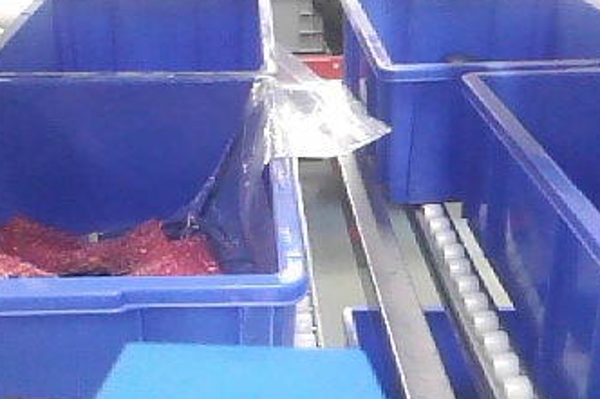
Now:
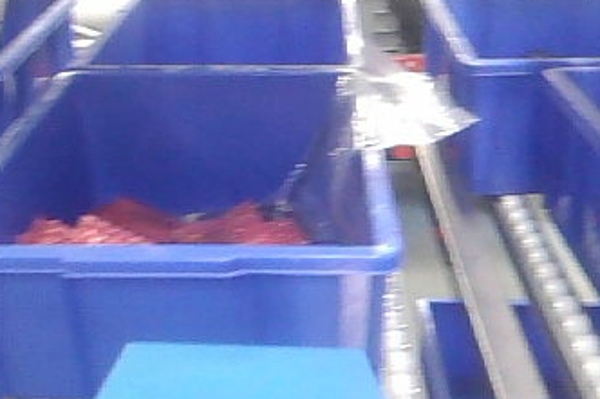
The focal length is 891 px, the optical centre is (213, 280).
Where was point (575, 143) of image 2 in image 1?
[493, 151]
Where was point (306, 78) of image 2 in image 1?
[217, 85]
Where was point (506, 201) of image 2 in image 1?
[427, 209]
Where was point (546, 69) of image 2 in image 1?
[465, 74]
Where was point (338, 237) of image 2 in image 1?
[248, 256]
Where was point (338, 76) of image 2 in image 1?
[252, 83]
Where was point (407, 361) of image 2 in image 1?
hidden
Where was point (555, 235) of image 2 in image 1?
[476, 246]
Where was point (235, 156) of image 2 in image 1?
[143, 168]
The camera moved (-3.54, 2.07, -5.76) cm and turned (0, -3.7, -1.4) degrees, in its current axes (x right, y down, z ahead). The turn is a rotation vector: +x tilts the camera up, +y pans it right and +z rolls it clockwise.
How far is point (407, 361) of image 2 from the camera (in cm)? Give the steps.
Same point in image 1: hidden, so can't triangulate
Estimated depth ≈ 78.1 cm
